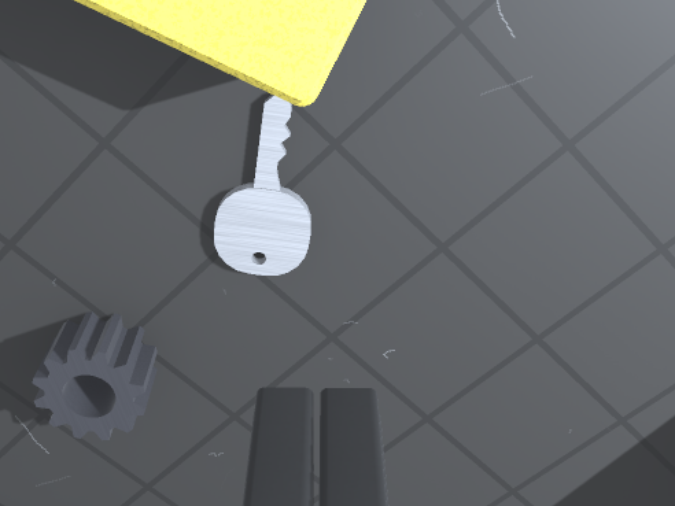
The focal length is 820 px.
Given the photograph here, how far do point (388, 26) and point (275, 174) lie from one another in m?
0.047

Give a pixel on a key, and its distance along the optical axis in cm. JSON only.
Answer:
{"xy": [265, 209], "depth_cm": 21.8}

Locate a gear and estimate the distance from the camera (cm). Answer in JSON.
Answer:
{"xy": [103, 359], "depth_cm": 22.1}

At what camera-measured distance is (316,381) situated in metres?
0.250

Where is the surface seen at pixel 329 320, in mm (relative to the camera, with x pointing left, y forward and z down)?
(2, 239, 20)

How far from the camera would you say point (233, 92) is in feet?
0.677

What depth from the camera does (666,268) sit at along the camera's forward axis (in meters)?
0.233

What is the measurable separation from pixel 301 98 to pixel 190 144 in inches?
2.16

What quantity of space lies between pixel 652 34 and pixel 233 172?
0.109 m

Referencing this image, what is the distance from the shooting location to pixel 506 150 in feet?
0.706

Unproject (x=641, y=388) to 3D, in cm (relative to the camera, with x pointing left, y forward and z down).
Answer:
(-9.2, 25.2, 4.1)

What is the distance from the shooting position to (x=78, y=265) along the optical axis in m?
0.229

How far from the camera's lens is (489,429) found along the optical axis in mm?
259

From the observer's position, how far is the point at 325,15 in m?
0.160

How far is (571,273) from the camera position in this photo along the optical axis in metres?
0.233
